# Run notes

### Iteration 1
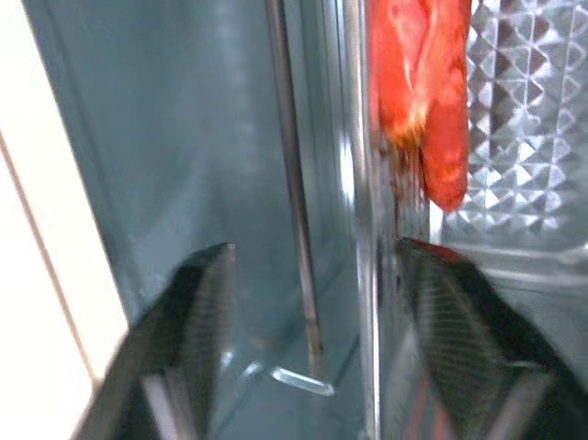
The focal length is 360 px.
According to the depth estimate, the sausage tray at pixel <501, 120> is 205mm from the camera.
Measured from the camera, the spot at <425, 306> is 83mm away.

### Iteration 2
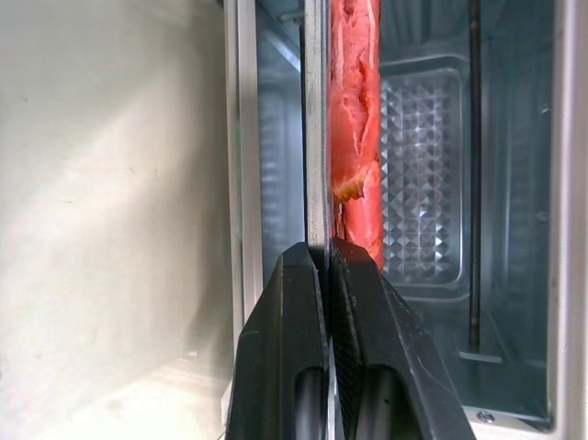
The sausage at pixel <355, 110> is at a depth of 99mm.
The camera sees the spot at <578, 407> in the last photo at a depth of 156mm.
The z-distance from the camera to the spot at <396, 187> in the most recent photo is 364mm.
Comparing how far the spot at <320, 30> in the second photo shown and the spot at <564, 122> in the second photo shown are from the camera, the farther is the spot at <564, 122> in the second photo shown.
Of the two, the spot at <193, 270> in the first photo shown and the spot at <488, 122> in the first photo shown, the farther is the spot at <488, 122> in the first photo shown.
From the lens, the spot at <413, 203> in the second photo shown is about 358mm away.
